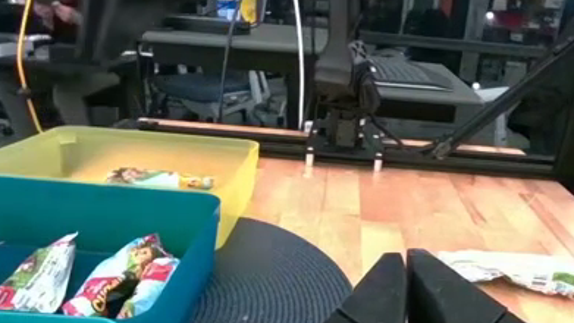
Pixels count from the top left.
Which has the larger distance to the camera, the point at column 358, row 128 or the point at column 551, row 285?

The point at column 358, row 128.

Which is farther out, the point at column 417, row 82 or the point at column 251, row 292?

The point at column 417, row 82.

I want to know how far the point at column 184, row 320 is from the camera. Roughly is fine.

About 36 centimetres.

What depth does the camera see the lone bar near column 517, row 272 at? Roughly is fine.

About 41 centimetres.

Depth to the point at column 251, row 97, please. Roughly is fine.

About 263 centimetres.

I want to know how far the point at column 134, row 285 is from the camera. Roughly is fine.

About 37 centimetres.

